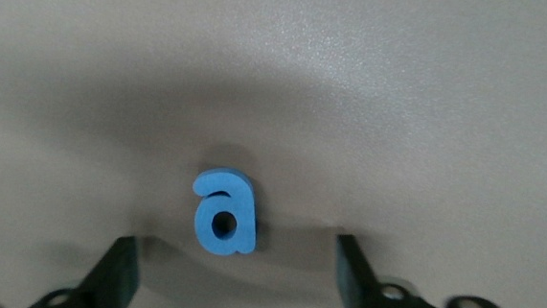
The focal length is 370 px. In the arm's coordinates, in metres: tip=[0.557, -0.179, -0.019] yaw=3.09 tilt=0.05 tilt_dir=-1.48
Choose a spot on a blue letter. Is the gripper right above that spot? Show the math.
Blue letter: pixel (226, 189)
Going straight down, the gripper lands at: (237, 244)
Gap right in the picture ≈ -0.002 m
Gap up in the picture ≈ 0.032 m
Picture right, in the arm's axes = (cos(yaw), sin(yaw)) = (cos(3.09), sin(3.09)) = (-0.999, 0.052)
Picture up, in the arm's axes = (-sin(yaw), cos(yaw)) = (-0.052, -0.999)
Move = gap right × picture right + gap up × picture up = -0.002 × (-0.999, 0.052) + 0.032 × (-0.052, -0.999) = (0.000, -0.032) m
Target = tip + move = (0.557, -0.179) + (0.000, -0.032) = (0.557, -0.211) m
Length of the move = √(0.000² + (-0.032)²) = 0.032 m
Lined up (within 0.02 m)? 0.032 ≥ 0.02, so no
